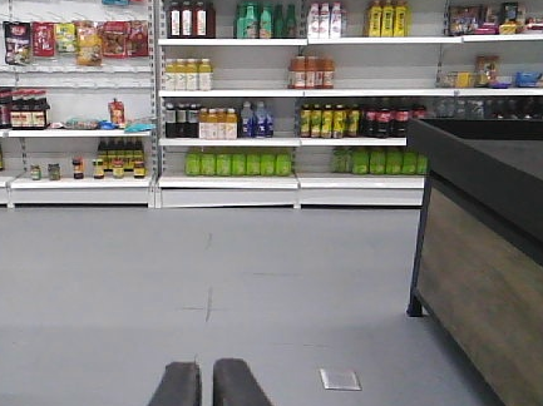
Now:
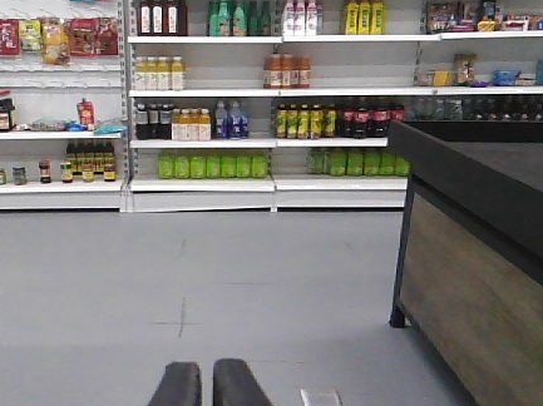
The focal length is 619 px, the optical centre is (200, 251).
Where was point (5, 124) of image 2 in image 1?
[41, 122]
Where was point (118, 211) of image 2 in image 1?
[147, 206]
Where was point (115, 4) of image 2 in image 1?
[146, 8]
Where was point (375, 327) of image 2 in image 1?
[393, 315]
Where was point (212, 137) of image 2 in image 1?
[238, 135]
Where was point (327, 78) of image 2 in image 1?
[350, 79]
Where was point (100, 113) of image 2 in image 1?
[131, 112]
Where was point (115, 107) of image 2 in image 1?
[145, 106]
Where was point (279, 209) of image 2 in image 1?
[302, 206]
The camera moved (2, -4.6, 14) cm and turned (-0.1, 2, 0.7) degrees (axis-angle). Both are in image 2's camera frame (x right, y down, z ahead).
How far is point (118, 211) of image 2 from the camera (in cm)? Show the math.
In image 1: (147, 206)
Lens distortion: small
Corrected for the turn = (147, 206) rotated by (0.1, -2, -0.7) degrees = (125, 206)
Shift in x = 125 - 118 = 7 px, too small to triangulate
Depth ~ 384.3 cm
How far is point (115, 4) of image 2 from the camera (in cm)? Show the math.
In image 1: (146, 8)
Lens distortion: small
Corrected for the turn = (146, 8) rotated by (0.1, -2, -0.7) degrees = (121, 7)
Shift in x = 121 - 115 = 6 px, too small to triangulate
Depth ~ 378.9 cm
